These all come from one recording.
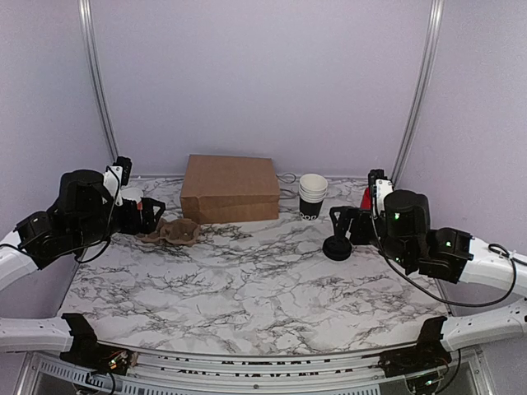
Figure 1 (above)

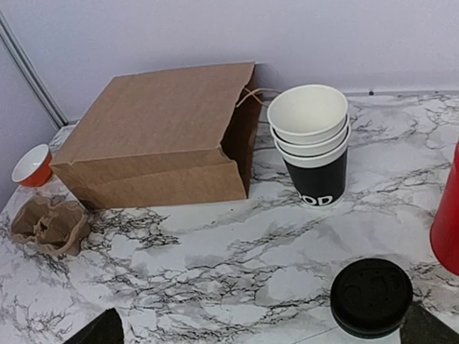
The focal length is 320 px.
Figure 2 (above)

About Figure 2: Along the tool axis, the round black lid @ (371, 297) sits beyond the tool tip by 14 centimetres.
